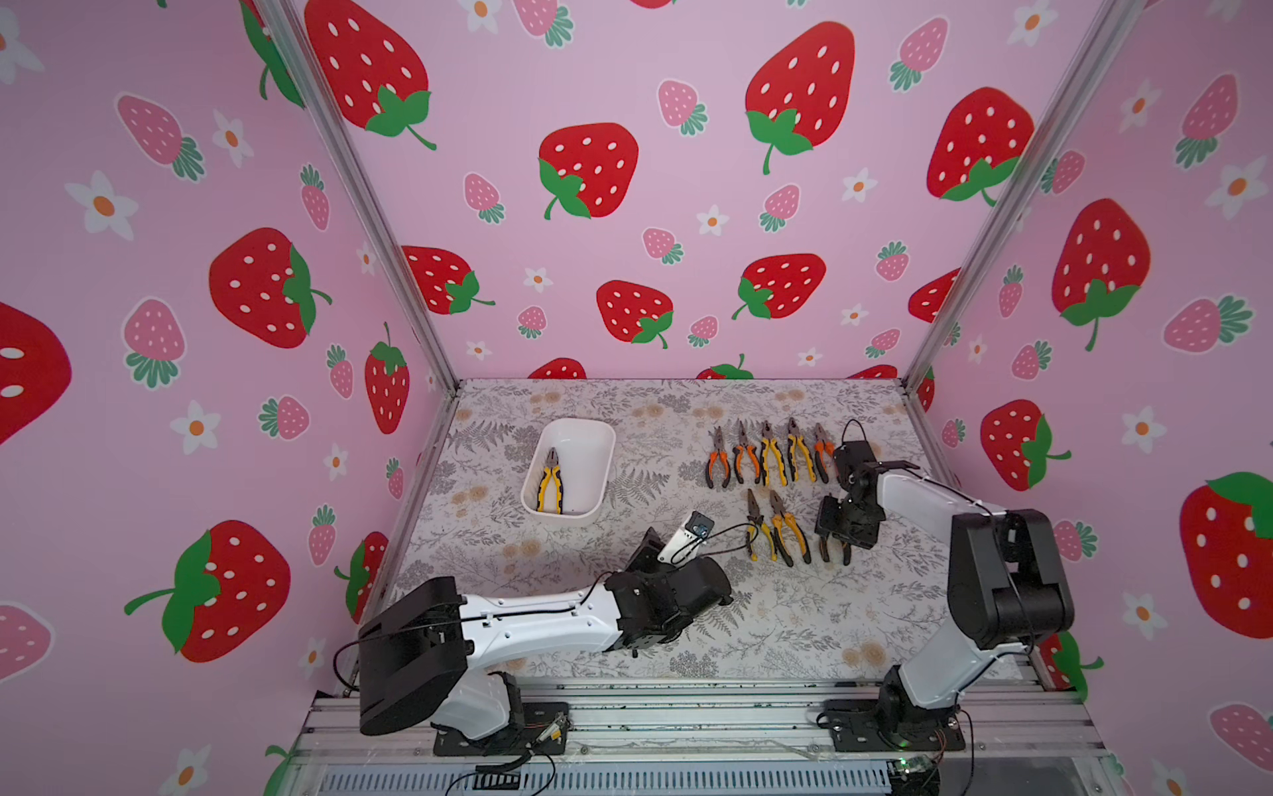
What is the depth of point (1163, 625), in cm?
64.7
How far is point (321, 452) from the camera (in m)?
0.823
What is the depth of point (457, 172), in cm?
87.8
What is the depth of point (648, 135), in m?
0.840
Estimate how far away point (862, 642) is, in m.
0.840
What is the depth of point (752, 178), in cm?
89.4
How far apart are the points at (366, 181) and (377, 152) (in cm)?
5.9
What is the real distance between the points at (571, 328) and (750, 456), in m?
0.517
